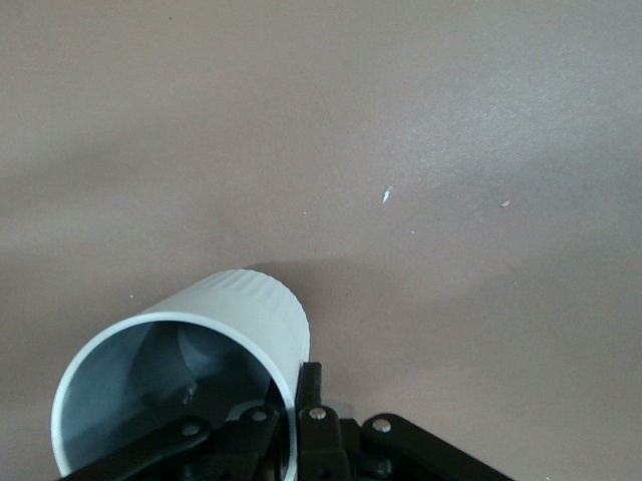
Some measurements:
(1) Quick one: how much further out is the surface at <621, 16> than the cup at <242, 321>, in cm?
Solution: 8.5 centimeters
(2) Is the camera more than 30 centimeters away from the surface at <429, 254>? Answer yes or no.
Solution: no
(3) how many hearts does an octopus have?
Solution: An octopus has three hearts.
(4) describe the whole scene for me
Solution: A wrist or gripper camera looks at a smooth, beige-brown surface with soft reflections and a few tiny light specks. At the lower left, black gripper fingers with visible screws are at a white, cup-like cylinder lying with its open end toward the camera. The rest of the surface is mostly empty.
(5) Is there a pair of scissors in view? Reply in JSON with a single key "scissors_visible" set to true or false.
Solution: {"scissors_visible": false}
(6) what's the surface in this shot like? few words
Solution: Smooth, slightly shiny beige-brown surface
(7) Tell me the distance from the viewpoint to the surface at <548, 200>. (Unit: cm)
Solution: 22.7 centimeters
